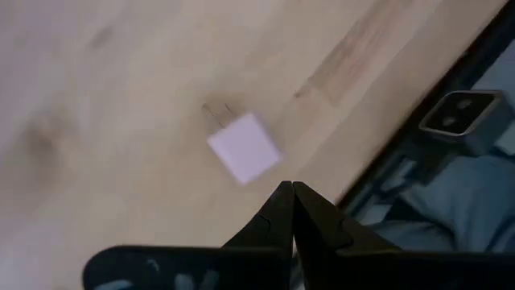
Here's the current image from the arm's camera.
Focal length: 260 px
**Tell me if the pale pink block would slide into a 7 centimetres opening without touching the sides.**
yes

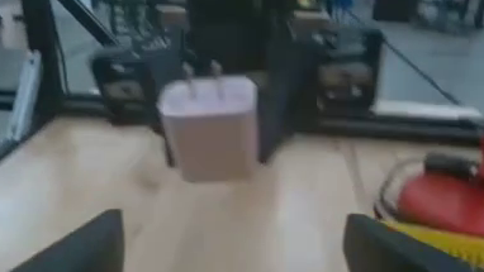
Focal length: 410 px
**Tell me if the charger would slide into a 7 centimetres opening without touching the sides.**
yes

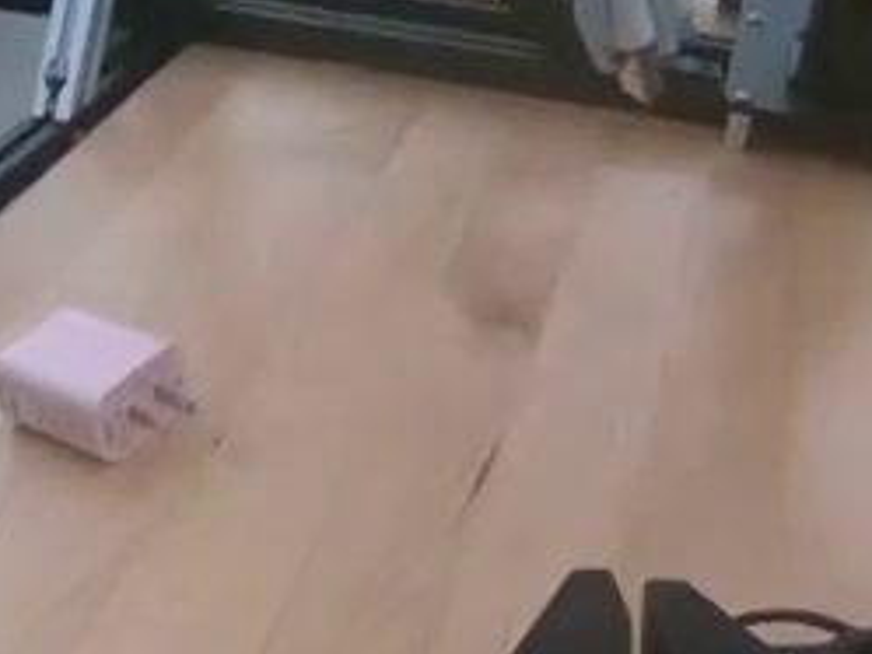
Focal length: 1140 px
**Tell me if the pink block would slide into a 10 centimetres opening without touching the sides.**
yes

